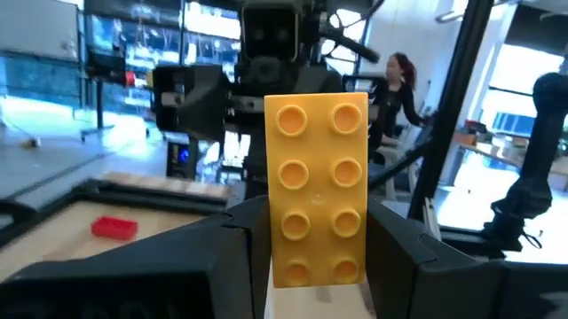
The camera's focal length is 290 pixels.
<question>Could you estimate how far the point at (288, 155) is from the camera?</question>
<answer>9.7 cm</answer>
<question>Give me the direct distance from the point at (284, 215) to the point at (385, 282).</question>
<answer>4.0 cm</answer>
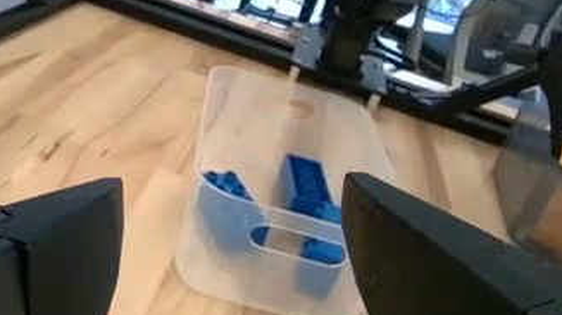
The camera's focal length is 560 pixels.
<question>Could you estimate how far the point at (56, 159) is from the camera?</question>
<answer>42.1 cm</answer>
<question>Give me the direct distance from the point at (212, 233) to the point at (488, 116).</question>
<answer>56.4 cm</answer>
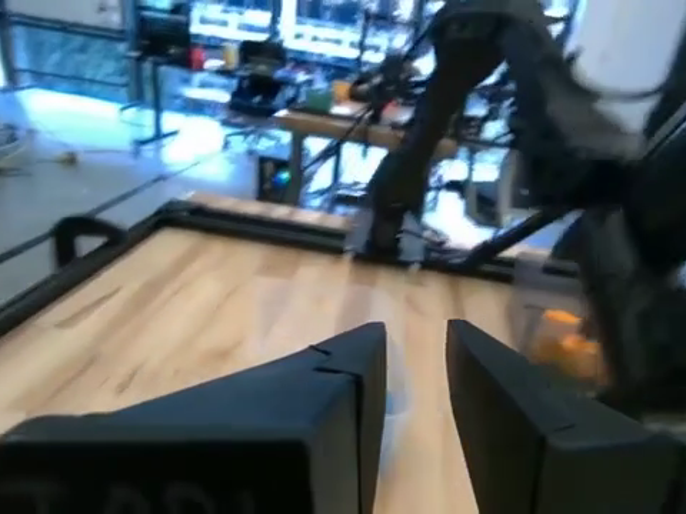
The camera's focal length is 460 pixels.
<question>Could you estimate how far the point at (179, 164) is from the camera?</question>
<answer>373.1 cm</answer>
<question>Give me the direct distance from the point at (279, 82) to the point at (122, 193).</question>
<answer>138.7 cm</answer>
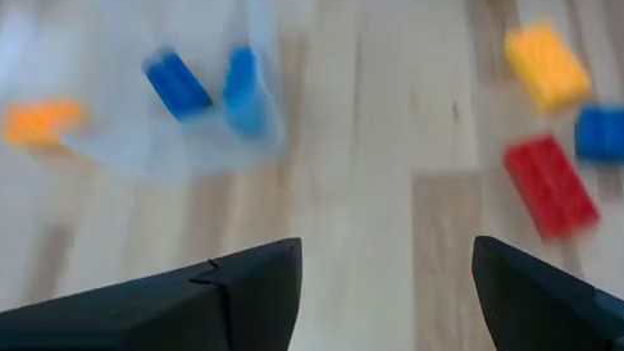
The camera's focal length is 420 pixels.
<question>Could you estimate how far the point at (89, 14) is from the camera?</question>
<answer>47.5 cm</answer>
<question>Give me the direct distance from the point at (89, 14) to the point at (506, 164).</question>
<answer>45.7 cm</answer>
